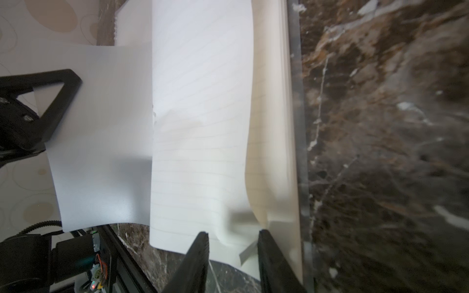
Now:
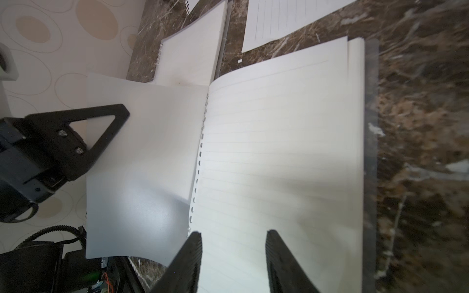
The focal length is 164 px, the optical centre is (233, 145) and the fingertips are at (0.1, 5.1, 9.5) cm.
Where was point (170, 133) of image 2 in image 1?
[125, 97]
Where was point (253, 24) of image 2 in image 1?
out of view
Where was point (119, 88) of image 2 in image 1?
[67, 52]
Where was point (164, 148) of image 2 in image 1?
[122, 112]
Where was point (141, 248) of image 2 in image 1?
[116, 215]
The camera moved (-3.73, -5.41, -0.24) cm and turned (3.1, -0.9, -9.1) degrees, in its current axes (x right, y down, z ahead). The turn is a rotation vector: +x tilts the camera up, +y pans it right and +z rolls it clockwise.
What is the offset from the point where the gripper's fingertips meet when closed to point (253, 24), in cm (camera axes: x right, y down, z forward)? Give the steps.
Match in image 1: out of view, so can't triangulate
Depth ~ 18.8 cm
Right of the camera ~ 2.2 cm
Down from the camera ~ -13.0 cm
From the fingertips = (right, down, depth) - fingertips = (2.2, -13.0, 18.8) - (0.1, 5.1, 9.5) = (2.1, -18.1, 9.3) cm
Is that point where the fingertips would close? no
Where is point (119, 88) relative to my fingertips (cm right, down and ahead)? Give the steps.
Match in image 1: (67, 52)
Lens distortion: small
Without the rotation = (67, 52) rotated by (-3.1, 0.9, 9.1) degrees = (93, 41)
Parallax in y = 41 - 88 = -47 px
Pixels from centre = 41 - 145 = -104 px
Depth = (focal length * move down - pixels from centre * move ahead) / parallax = (164 * (-5.41) - (-104) * (-0.24)) / (-47) = (-887.24 - 24.96) / (-47) = -912.2 / (-47) = 19.4 cm
Right of the camera ~ -13.6 cm
Down from the camera ~ -6.4 cm
From the fingertips = (right, down, depth) - fingertips = (-13.6, -6.4, 19.4) - (0.1, 5.1, 9.5) = (-13.7, -11.5, 9.9) cm
Is that point where the fingertips would close? no
